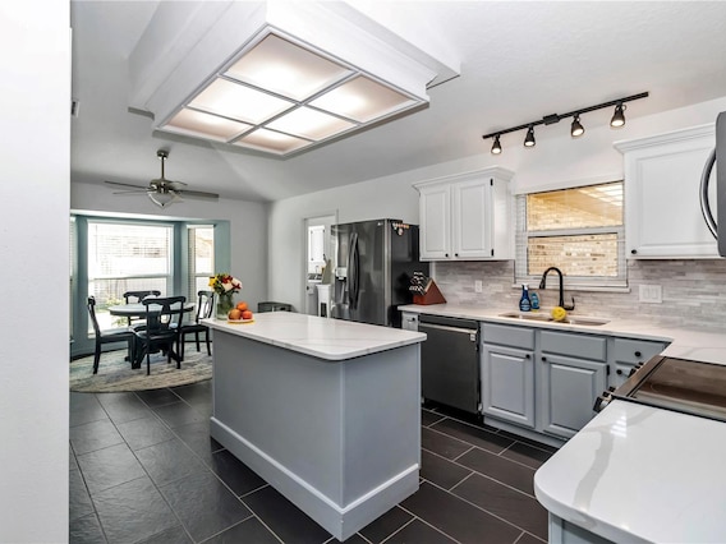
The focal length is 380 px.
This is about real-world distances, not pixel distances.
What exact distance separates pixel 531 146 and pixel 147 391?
14.8ft

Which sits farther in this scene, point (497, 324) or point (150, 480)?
point (497, 324)

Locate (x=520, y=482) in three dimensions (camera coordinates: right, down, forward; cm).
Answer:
(99, 132, 238)

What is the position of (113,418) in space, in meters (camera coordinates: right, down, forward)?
(-2.24, 1.32, 3.43)

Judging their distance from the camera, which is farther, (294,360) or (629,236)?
(629,236)

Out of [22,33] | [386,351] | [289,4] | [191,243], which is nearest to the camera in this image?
[22,33]

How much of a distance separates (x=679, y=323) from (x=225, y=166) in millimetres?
5039

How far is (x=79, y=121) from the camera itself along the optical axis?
3.59m

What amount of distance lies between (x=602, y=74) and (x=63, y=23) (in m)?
2.86

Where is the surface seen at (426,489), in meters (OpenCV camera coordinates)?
(0.39, 1.33, 2.32)

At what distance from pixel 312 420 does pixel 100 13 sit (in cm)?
268

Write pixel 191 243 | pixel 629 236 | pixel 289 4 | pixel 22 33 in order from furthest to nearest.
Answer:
pixel 191 243
pixel 629 236
pixel 289 4
pixel 22 33

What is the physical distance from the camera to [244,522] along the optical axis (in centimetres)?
204

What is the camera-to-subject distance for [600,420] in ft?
3.41

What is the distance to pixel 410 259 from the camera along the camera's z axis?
13.2ft

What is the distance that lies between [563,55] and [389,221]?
6.47 ft

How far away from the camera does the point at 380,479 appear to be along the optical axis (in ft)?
6.98

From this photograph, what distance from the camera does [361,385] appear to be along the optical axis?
6.70 ft

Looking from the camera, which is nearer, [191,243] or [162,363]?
[162,363]

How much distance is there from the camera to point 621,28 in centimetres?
209

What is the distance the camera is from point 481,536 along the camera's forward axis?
1.91m

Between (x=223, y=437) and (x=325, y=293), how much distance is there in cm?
269

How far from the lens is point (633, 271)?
9.64 ft
